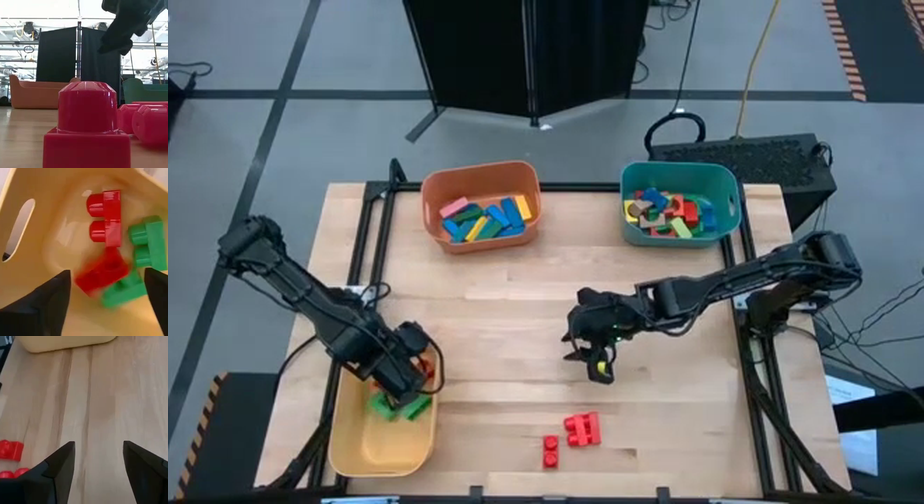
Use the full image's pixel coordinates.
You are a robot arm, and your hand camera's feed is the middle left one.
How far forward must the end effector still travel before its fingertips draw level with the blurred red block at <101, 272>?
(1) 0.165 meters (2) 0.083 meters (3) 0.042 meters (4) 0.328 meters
2
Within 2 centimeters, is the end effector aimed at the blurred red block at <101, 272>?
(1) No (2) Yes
1
